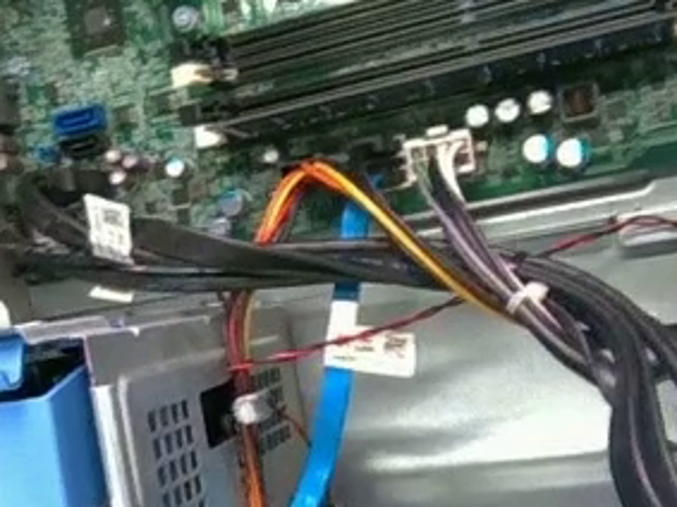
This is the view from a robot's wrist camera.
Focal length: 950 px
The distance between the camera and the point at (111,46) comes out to 332 millimetres.
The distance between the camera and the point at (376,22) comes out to 304 millimetres.
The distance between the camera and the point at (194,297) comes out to 278 millimetres.
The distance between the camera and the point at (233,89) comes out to 318 millimetres.
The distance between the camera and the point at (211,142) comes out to 302 millimetres.
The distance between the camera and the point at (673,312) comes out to 303 millimetres.
